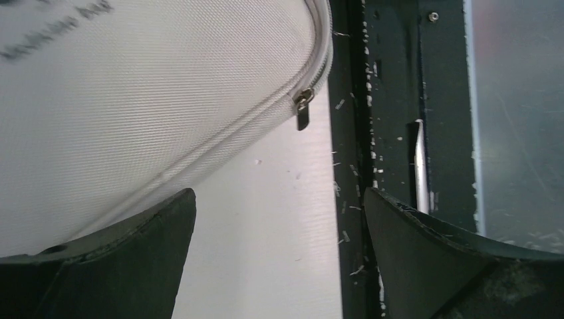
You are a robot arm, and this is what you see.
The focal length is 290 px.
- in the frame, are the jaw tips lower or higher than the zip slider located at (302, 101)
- The jaw tips are lower in the frame.
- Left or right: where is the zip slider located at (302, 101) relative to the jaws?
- From what I can see, right.
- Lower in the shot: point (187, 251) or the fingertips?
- Point (187, 251) is lower in the shot.
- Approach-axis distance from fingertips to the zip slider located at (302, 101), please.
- Looks like 57mm.
